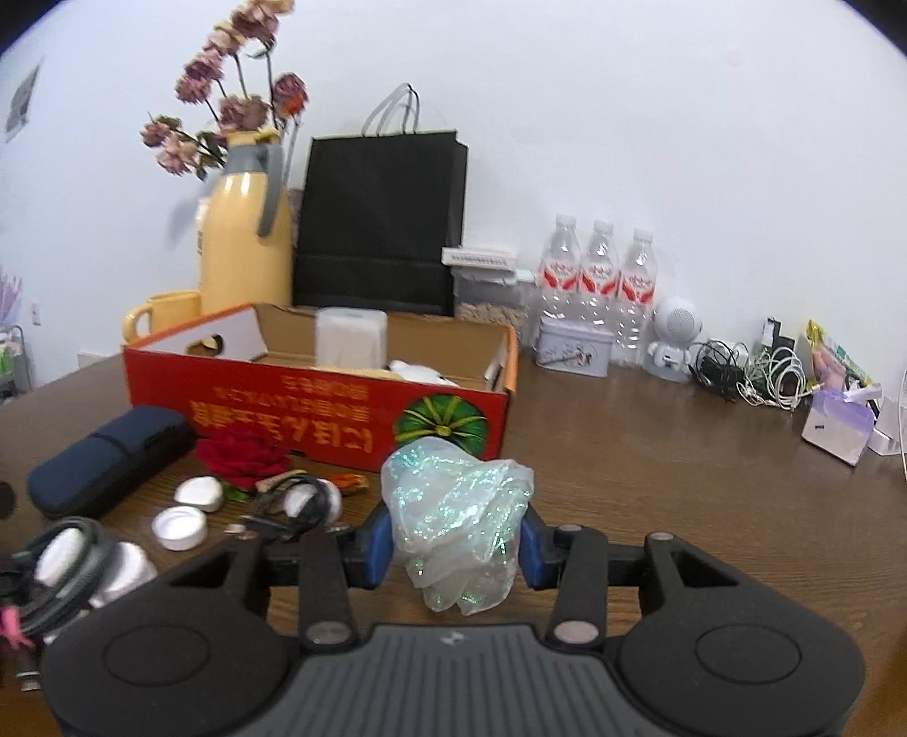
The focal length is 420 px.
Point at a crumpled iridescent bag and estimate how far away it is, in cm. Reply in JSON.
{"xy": [457, 511], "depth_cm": 11.9}
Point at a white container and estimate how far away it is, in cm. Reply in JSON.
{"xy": [352, 338], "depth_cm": 37.5}
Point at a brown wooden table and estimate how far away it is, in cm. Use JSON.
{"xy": [652, 471], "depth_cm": 32.3}
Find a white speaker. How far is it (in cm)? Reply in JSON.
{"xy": [675, 338], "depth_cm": 59.4}
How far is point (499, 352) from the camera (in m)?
0.451
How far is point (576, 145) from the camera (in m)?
0.568
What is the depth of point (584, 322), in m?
0.603
